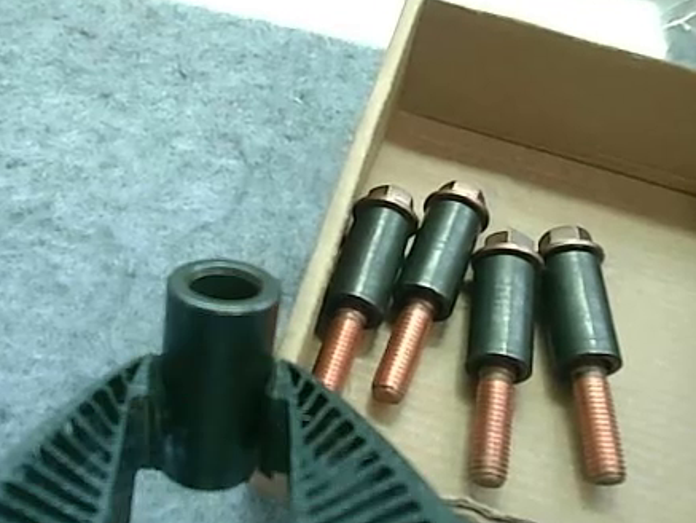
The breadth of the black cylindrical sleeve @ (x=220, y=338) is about 0.018 m.
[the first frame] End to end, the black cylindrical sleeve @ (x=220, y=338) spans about 0.039 m.
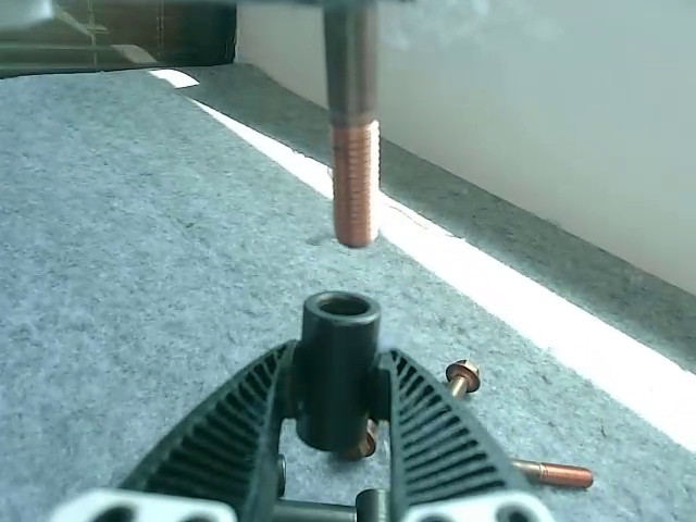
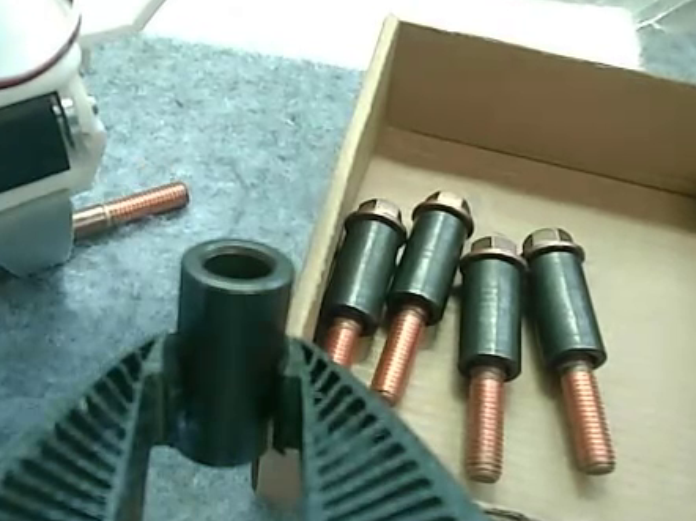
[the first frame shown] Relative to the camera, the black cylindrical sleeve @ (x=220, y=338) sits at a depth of 0.113 m.
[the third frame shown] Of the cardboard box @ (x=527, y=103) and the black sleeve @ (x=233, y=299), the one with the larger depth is the cardboard box.
